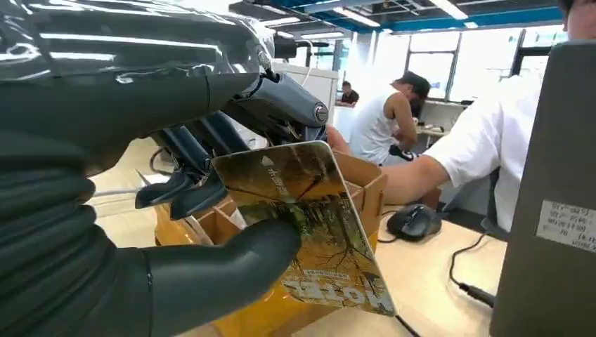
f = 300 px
sensor-to-spot at pixel (434, 225) distance: 47.5 centimeters
camera range to the spot at pixel (460, 174): 64.4 centimeters
Euclidean distance the spot at pixel (434, 225) to the spot at pixel (438, 179): 19.1 centimeters
3D dist the spot at pixel (460, 174) to the spot at pixel (402, 170): 14.0 centimeters
the spot at pixel (402, 170) range from camera: 61.1 centimeters
camera depth of the spot at pixel (438, 179): 63.6 centimeters
